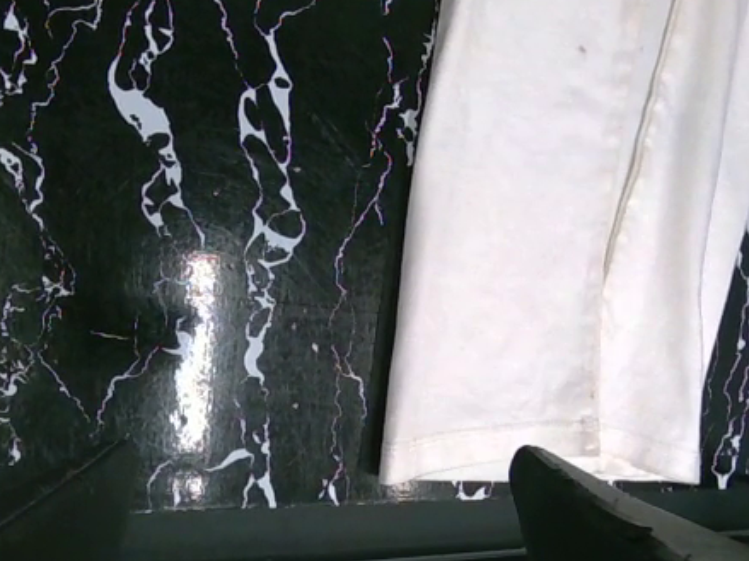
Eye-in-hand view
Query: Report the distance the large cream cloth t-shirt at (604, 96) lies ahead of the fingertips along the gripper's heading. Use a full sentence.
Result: Projected onto the approach axis, the distance from the fingertips to the large cream cloth t-shirt at (604, 96) comes to 26.6 centimetres.
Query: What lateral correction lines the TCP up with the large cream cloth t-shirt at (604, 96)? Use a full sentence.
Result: The side offset from the fingertips to the large cream cloth t-shirt at (604, 96) works out to 14.8 centimetres right.
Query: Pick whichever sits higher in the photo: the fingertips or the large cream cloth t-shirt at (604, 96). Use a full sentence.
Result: The large cream cloth t-shirt at (604, 96) is higher in the photo.
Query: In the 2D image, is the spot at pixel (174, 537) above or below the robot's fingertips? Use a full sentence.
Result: In the 2D image, the spot at pixel (174, 537) is below the robot's fingertips.
